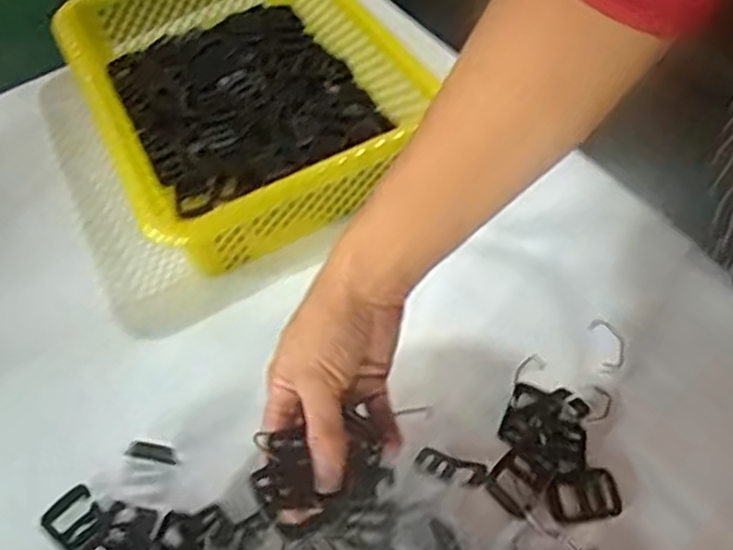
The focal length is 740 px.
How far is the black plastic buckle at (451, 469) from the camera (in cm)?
46.3
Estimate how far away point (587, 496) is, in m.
0.44
